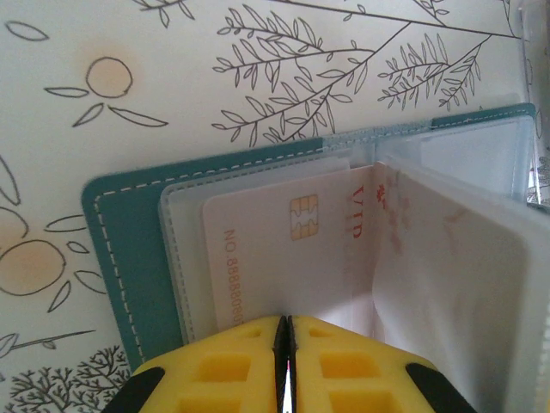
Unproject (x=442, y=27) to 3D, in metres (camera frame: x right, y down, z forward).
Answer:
(0.052, -0.057, 0.106)

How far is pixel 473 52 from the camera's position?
11.5cm

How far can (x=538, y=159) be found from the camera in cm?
14.6

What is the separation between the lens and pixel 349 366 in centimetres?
7.0

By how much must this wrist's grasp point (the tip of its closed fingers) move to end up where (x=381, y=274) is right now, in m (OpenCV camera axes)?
(0.028, -0.015, 0.002)

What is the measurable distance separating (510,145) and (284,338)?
0.115 meters

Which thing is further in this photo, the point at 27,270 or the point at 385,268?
the point at 385,268

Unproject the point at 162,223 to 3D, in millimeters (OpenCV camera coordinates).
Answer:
(-25, 4, 74)

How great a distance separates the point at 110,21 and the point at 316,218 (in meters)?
0.063

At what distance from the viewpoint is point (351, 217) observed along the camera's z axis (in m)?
0.091

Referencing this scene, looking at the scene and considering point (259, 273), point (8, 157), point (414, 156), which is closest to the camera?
point (8, 157)

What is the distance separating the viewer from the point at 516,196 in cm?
14.2

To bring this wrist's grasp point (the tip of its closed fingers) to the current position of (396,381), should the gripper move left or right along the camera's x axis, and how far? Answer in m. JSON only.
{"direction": "right", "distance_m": 0.019}

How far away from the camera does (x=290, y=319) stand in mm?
86

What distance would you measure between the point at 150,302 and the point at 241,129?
4.6 cm

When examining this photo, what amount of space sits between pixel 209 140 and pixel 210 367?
5.1 cm

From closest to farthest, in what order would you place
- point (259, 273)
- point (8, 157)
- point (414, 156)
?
point (8, 157) < point (259, 273) < point (414, 156)

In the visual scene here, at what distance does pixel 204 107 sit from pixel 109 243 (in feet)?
0.122

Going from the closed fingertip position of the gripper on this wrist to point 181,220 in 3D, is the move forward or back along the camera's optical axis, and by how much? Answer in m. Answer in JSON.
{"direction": "back", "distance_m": 0.019}

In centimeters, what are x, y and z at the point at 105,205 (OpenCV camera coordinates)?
(-3.7, 0.0, 7.1)

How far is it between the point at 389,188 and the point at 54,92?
0.257ft

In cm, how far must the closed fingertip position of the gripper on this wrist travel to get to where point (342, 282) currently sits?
2.1

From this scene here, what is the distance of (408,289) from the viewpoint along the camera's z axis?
0.273 feet

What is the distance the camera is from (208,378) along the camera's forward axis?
6.9 centimetres

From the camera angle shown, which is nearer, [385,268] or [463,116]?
[385,268]

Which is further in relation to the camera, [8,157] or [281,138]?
[281,138]

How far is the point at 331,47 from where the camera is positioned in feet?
0.293
